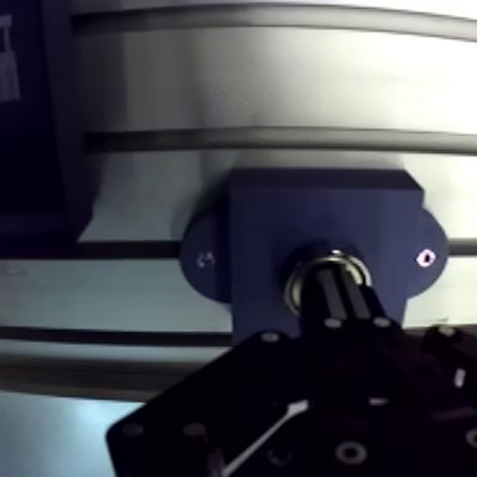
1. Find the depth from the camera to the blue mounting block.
7.4 inches
